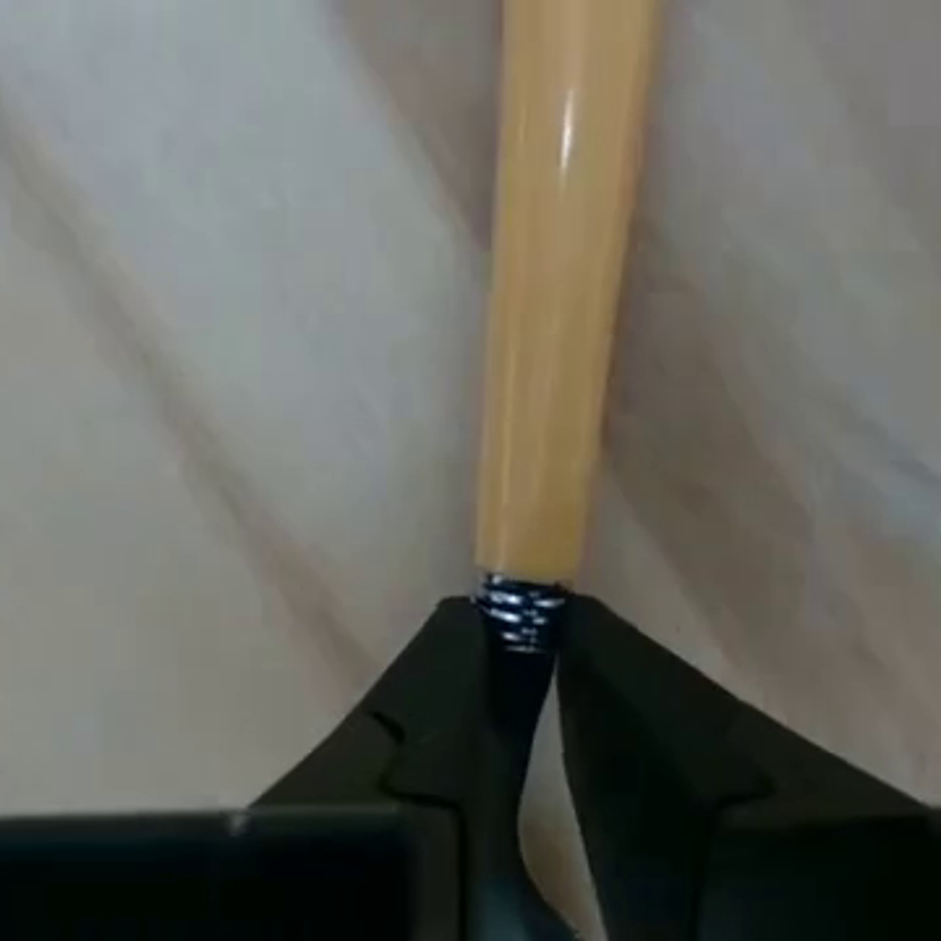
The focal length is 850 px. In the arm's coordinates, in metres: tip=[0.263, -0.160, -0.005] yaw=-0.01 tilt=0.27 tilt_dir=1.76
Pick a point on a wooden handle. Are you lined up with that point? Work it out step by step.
Wooden handle: pixel (576, 40)
Spot straight below the gripper: (512, 617)
Error right in the image ≈ 0.005 m
Error up in the image ≈ 0.067 m
Image right, in the arm's axes = (cos(yaw), sin(yaw)) = (cos(-0.01), sin(-0.01)) = (1.000, -0.010)
Image up, in the arm's axes = (-sin(yaw), cos(yaw)) = (0.010, 1.000)
Move = error right * image right + error up * image up = 0.005 * (1.000, -0.010) + 0.067 * (0.010, 1.000) = (0.006, 0.067) m
Goal = tip + move = (0.263, -0.160) + (0.006, 0.067) = (0.269, -0.093) m
Length of the move = sqrt(0.006^2 + 0.067^2) = 0.067 m
Lined up (within 0.02 m)? 0.067 >= 0.02, so no
